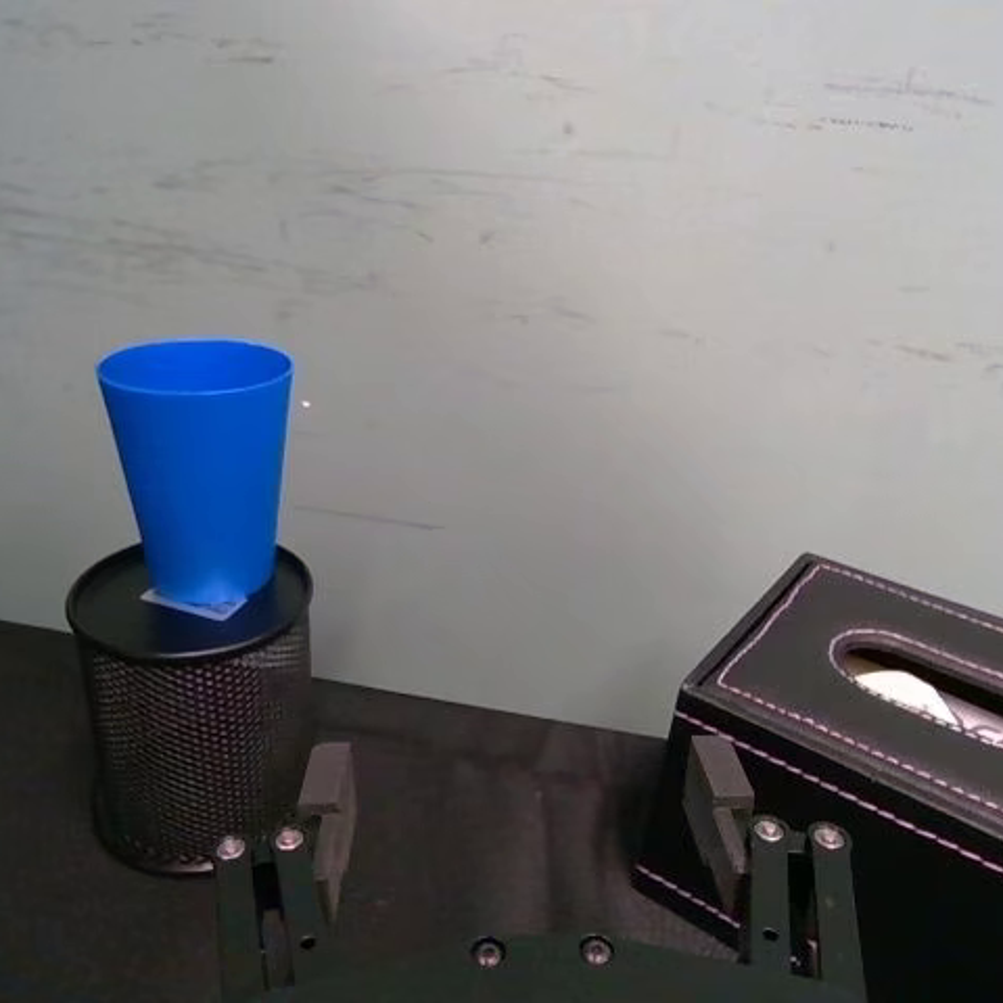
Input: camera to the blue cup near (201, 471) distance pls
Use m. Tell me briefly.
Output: From the viewpoint of this photo, the blue cup near (201, 471) is 0.259 meters away.
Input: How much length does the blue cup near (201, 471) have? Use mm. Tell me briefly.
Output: Physically, the blue cup near (201, 471) is about 94 millimeters in length.
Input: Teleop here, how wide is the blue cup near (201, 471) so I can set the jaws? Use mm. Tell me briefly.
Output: To fit around the blue cup near (201, 471), the fingers should spread 50 millimeters.
